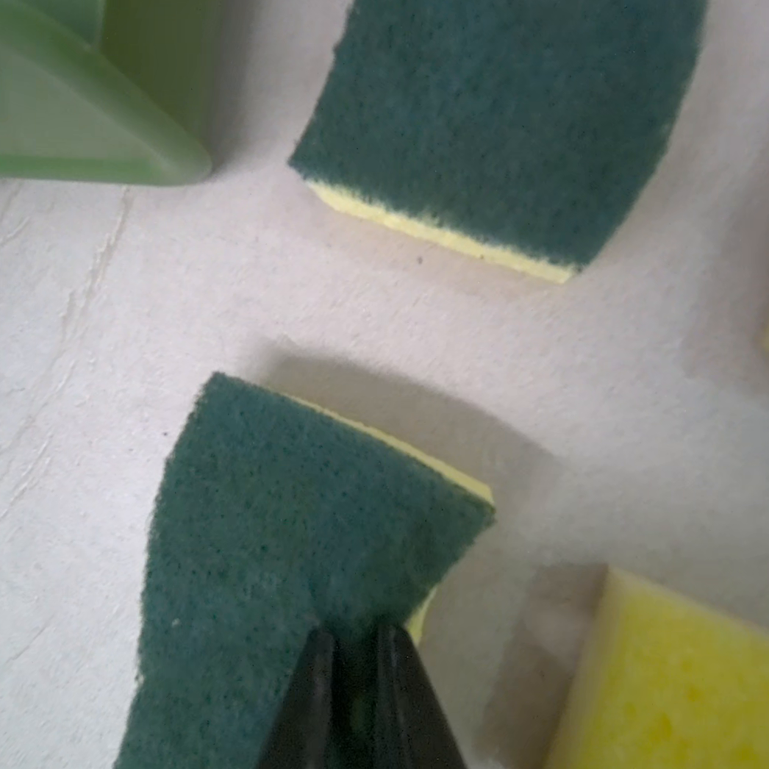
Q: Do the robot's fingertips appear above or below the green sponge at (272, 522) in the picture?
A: Below.
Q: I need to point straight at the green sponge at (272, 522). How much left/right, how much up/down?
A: 0.019 meters left, 0.017 meters up.
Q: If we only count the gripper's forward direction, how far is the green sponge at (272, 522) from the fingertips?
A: 0.019 meters.
